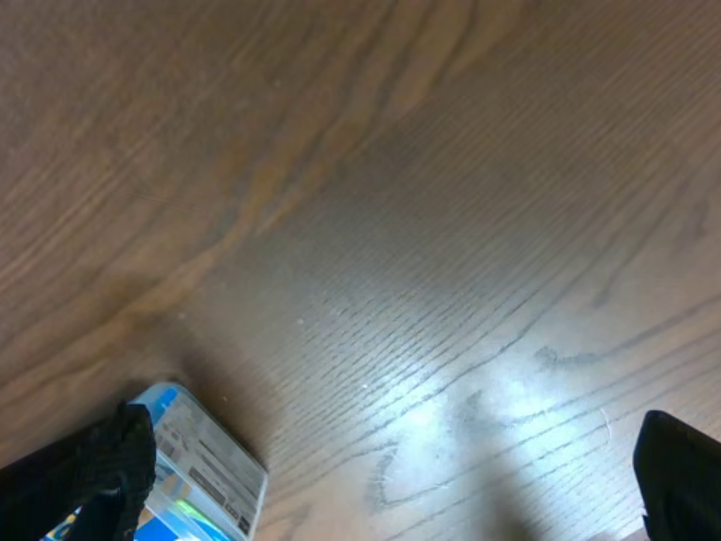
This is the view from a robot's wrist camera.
Find the distance between point 340,347 and the camera.
Options: 5.0in | 21.7in | 13.3in | 8.2in
13.3in
Find the distance between point 230,417 and the camera.
Options: 89.8in | 14.2in | 48.5in | 26.3in
14.2in
Find the distance between point 253,78 and the camera.
Options: 26.9in | 17.5in | 11.4in
11.4in
Find the distance between point 253,352 and the camera.
Options: 24.3in | 13.5in
13.5in
Find the distance between point 466,78 and the camera.
Options: 21.8in | 11.1in
11.1in
